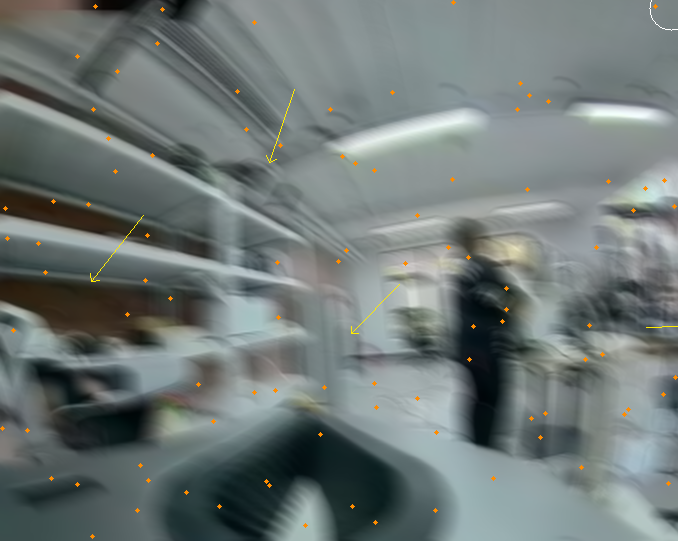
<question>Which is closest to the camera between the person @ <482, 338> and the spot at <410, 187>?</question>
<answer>person @ <482, 338></answer>
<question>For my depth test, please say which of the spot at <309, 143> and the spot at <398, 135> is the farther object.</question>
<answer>spot at <309, 143></answer>
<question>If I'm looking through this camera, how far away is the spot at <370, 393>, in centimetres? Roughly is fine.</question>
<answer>312</answer>
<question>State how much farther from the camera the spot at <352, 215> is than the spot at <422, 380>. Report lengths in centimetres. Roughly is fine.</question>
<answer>77</answer>
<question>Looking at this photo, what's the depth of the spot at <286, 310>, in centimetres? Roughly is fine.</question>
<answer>300</answer>
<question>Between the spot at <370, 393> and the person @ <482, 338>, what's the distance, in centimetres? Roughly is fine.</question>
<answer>225</answer>
